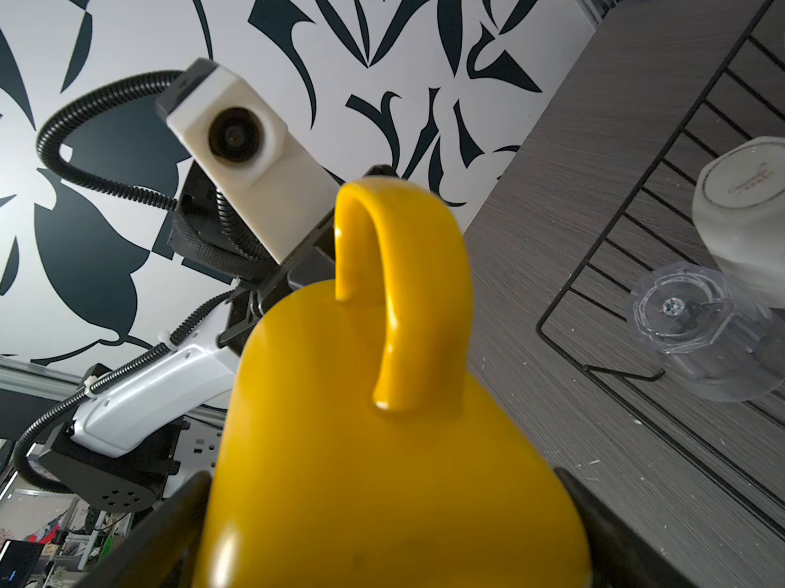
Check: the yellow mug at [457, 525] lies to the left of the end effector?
no
